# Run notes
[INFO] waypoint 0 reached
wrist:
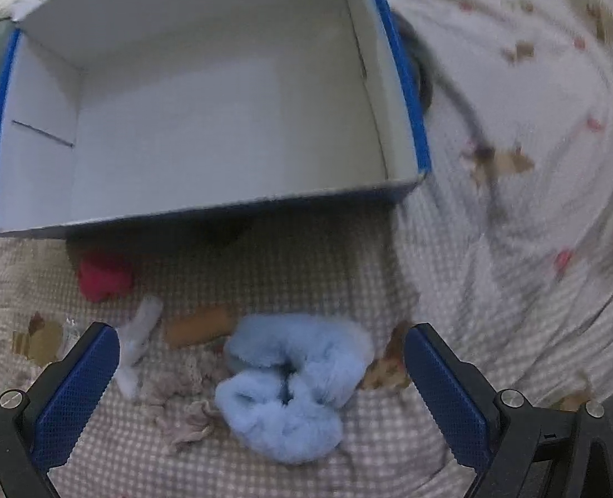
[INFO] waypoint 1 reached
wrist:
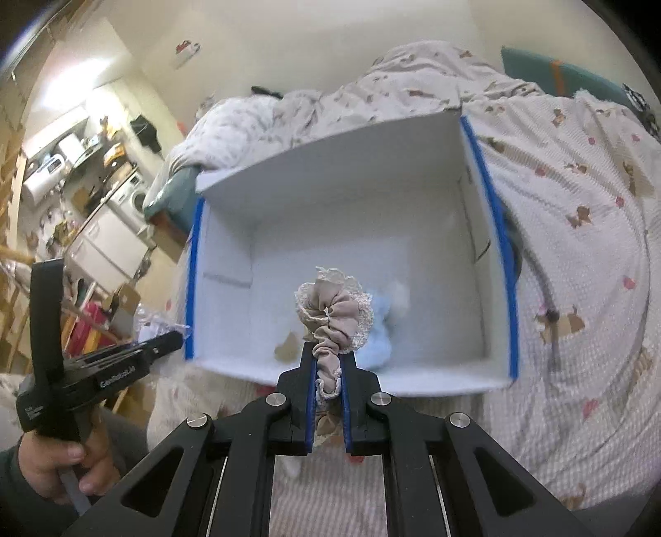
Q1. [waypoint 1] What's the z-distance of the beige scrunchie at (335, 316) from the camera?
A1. Around 4.4 inches.

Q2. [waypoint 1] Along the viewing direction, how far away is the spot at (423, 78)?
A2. Around 28.6 inches.

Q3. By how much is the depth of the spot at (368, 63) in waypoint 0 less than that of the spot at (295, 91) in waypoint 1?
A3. 34.0 inches.

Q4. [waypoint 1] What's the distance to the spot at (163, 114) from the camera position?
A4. Around 89.8 inches.

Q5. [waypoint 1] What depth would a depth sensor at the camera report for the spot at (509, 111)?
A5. Around 16.6 inches.

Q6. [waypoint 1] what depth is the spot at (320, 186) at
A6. Around 11.9 inches.

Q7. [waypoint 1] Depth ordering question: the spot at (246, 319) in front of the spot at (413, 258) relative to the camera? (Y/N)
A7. N.

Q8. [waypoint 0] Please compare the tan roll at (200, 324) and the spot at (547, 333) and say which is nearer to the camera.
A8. The spot at (547, 333).

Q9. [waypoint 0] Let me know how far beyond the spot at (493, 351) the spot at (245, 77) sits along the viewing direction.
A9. Around 3.7 inches.

